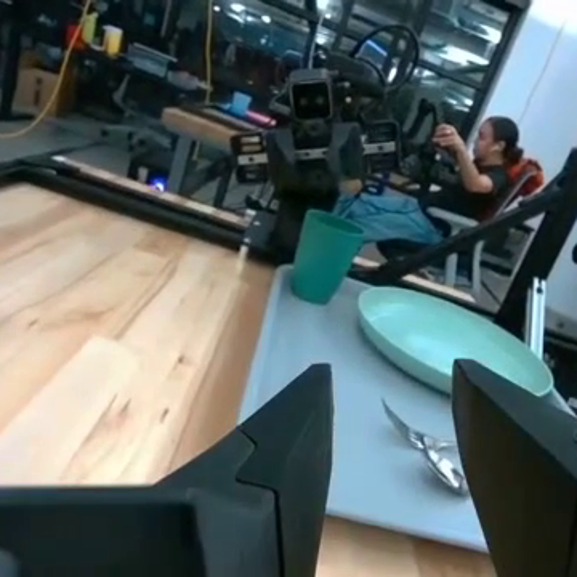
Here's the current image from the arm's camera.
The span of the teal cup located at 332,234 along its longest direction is 4.6 in.
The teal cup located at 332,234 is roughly 2.7 in across.
